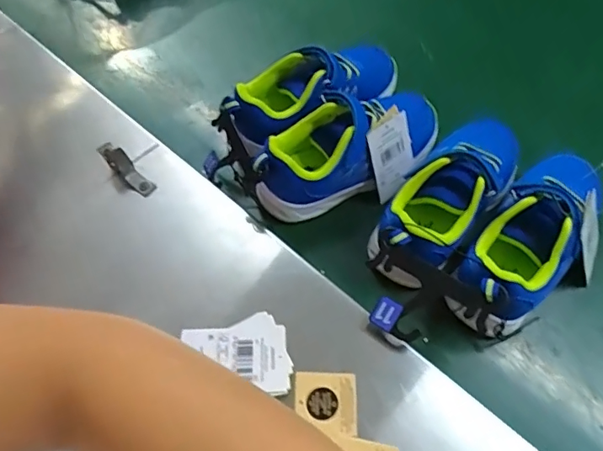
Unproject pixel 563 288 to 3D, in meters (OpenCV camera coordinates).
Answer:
(0.234, 0.056, 0.442)

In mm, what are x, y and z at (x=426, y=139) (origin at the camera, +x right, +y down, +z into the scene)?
(124, -86, 492)

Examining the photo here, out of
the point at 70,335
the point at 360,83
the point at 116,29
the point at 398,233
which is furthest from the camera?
the point at 116,29

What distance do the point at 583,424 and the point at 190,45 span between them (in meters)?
0.554

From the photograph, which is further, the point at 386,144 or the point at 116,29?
the point at 116,29

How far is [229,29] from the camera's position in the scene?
0.608 meters

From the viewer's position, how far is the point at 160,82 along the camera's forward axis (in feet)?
1.843

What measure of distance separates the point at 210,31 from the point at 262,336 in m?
0.406

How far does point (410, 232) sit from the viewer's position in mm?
384

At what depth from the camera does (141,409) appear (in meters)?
0.200

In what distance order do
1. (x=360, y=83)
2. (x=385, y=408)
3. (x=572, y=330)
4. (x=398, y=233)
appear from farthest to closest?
(x=385, y=408) → (x=360, y=83) → (x=572, y=330) → (x=398, y=233)

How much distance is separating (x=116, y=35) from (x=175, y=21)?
0.242 ft

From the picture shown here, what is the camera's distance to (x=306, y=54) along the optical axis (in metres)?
0.480

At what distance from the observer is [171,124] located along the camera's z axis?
1.798 feet

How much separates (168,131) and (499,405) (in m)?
0.420

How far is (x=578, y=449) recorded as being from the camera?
36.3 cm

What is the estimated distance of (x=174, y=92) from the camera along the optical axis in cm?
55.0

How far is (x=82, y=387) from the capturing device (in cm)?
20.0

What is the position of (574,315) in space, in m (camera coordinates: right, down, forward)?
(0.238, 0.078, 0.432)

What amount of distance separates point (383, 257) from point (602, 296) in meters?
0.216

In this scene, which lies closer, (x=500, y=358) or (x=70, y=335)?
(x=70, y=335)

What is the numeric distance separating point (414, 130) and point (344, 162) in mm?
97

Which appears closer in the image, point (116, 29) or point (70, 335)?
point (70, 335)
